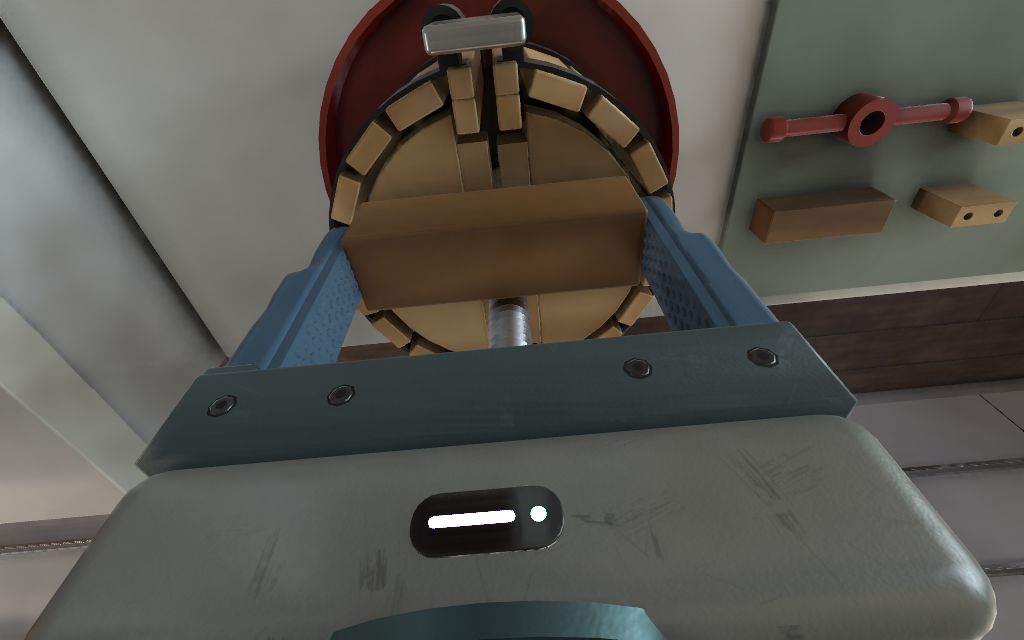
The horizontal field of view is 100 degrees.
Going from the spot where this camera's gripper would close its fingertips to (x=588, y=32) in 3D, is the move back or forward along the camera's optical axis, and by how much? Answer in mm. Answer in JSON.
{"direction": "forward", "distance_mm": 91}

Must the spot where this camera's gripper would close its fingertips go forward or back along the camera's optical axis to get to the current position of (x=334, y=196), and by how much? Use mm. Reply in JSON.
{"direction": "forward", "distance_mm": 27}

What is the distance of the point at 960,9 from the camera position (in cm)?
30.0

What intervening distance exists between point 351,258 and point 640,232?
96 millimetres

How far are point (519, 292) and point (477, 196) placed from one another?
3.8 cm

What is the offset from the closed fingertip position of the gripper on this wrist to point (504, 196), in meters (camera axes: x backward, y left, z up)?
(0.007, -0.003, 0.013)

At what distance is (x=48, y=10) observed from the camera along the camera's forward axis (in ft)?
0.95

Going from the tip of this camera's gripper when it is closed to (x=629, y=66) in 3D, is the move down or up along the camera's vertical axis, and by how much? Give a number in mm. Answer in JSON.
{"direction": "up", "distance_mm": 124}

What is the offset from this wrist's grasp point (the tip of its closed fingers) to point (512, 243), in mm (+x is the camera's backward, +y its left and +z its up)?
(19, -6, -6)

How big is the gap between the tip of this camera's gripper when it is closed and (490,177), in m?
0.04

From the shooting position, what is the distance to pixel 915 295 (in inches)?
55.30

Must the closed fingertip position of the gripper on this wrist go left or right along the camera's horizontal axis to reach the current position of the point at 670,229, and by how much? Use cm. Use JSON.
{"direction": "right", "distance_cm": 5.4}

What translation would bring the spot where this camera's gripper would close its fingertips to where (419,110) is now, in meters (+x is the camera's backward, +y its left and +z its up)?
(-0.004, 0.030, 0.049)

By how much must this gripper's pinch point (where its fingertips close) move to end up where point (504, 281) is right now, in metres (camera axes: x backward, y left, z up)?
(0.009, -0.003, -0.018)

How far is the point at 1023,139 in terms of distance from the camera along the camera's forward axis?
1.027 feet

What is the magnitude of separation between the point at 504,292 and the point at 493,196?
0.04 m

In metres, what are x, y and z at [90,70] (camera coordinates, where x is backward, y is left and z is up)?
(-0.310, 0.303, 0.179)

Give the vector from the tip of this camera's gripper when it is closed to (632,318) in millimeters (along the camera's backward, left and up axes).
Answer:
(-68, -70, -30)

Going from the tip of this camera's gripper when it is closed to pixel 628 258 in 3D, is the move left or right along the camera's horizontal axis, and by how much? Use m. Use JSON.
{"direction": "right", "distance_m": 0.046}

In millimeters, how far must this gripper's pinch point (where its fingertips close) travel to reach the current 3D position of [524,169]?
40
